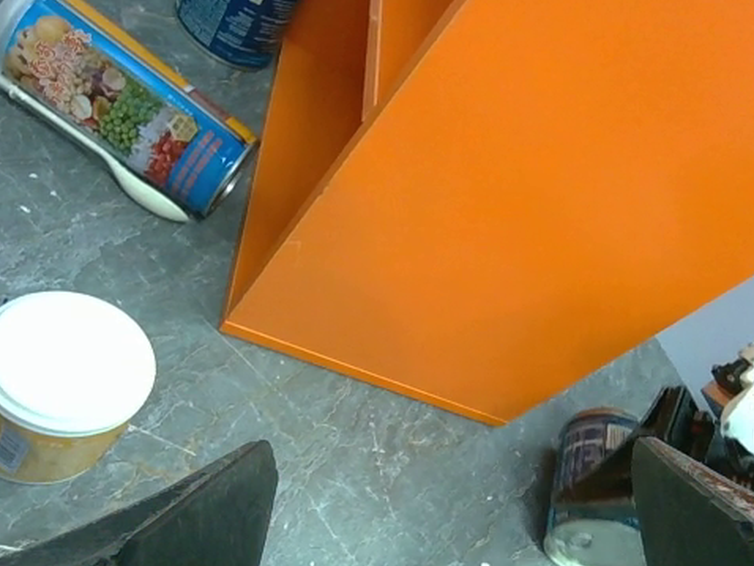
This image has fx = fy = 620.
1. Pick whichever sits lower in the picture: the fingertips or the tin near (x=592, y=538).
the tin near (x=592, y=538)
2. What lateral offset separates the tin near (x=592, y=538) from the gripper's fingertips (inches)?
4.1 in to the right
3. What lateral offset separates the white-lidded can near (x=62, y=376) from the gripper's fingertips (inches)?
6.3 in to the left
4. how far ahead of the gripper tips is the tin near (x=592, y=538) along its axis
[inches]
about 4.5 in
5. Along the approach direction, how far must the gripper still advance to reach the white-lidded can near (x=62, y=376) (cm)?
about 7.9 cm
